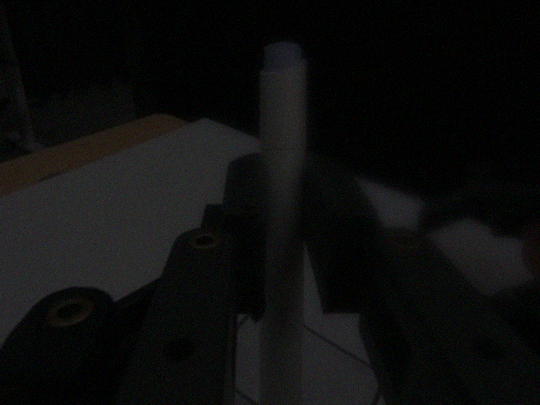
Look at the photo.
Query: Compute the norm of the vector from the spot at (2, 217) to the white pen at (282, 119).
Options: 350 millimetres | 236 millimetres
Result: 350 millimetres
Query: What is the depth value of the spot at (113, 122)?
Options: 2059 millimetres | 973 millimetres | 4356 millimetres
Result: 2059 millimetres
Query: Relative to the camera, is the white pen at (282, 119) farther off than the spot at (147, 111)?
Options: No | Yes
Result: No
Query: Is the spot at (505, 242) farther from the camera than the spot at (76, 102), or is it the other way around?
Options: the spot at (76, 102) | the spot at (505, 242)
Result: the spot at (76, 102)
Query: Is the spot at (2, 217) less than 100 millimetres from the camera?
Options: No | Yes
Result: No
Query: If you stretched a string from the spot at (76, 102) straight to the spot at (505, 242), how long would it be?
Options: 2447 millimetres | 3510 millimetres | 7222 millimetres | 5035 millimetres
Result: 2447 millimetres
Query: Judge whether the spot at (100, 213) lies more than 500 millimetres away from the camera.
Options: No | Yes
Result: No
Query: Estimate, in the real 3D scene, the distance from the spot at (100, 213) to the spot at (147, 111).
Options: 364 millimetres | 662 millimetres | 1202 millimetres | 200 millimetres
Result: 1202 millimetres
